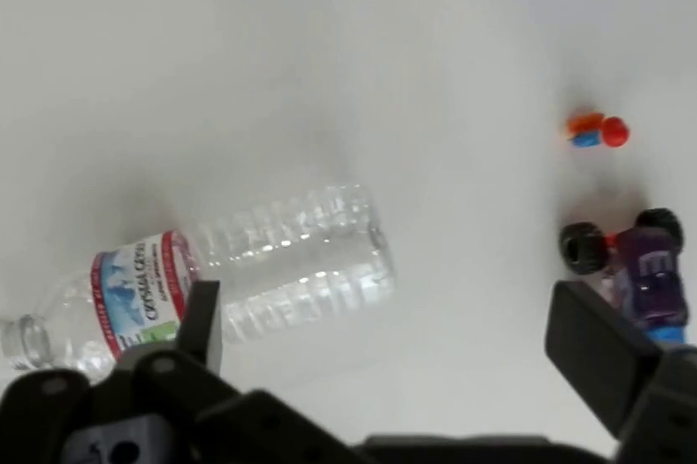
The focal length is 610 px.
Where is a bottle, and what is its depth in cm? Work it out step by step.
Location: (296, 256)
Edges: (3, 342), (384, 238)
Size in pixels = √((384 - 3)² + (342 - 238)²) = 395 px
Actual size ≈ 21.8 cm
Distance = focal length × actual size / size in pixels = 610 × 21.8 / 395 = 33.7 cm
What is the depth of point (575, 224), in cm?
32.9
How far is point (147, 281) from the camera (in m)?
0.255
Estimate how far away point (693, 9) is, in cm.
31.2
